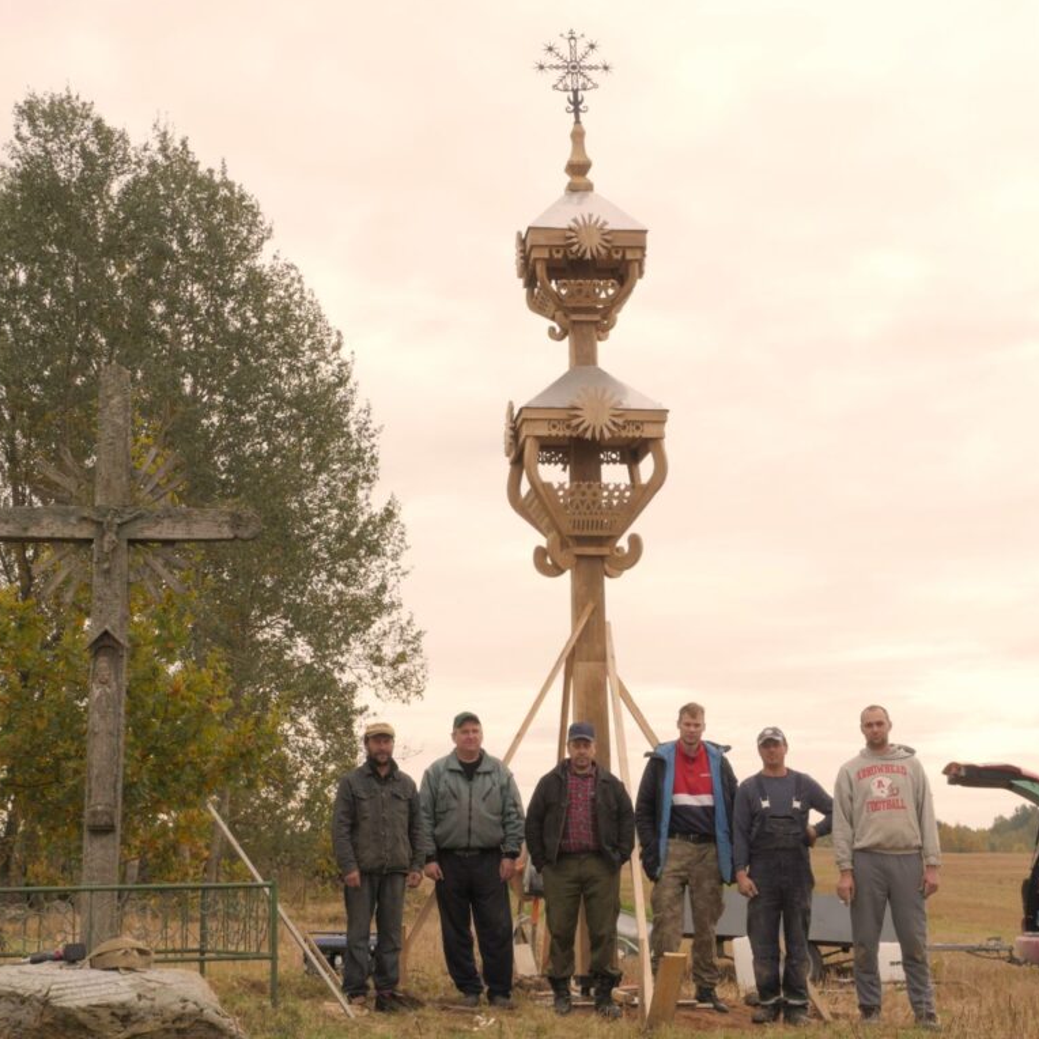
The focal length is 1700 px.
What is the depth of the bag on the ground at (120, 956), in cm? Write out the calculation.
Edge pixels: (88, 956), (153, 956)
Actual size: about 35.2 cm
Size in pixels = 153 - 88 = 65 px
Depth = focal length * actual size / size in pixels = 1700 * 35.2 / 65 = 920.6 cm
